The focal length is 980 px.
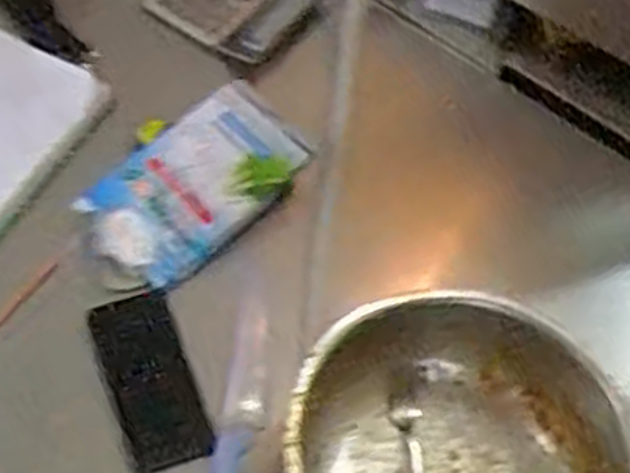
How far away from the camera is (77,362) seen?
2.858 feet

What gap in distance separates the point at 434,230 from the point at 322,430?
1.275 ft

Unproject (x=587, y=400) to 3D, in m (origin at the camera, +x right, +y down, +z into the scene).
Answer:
(0.238, 0.143, 0.861)

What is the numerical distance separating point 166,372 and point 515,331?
312 millimetres

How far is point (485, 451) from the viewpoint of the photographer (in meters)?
0.86

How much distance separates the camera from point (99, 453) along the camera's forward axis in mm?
831

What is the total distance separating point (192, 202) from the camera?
905 millimetres

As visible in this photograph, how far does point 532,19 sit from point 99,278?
52.2 cm

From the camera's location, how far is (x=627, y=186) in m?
1.08

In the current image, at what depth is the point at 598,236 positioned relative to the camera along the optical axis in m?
1.10

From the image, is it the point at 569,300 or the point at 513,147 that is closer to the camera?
the point at 569,300

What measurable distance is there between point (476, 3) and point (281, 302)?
1.284 ft

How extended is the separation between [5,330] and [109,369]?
103 millimetres

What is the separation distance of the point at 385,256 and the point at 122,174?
0.38 m

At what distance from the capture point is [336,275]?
1.18m

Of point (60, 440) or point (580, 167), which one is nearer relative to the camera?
point (60, 440)

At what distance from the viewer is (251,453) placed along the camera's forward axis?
0.83 m

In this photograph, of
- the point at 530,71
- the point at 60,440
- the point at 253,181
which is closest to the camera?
the point at 60,440

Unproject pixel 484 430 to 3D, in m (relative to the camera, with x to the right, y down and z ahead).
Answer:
(0.149, 0.170, 0.861)

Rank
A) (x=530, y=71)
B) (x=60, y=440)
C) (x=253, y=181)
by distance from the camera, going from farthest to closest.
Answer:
1. (x=530, y=71)
2. (x=253, y=181)
3. (x=60, y=440)

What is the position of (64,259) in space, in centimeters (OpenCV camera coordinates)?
(-23.0, 2.2, 89.5)

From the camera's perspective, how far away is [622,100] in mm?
1051

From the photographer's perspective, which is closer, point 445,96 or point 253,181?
point 253,181
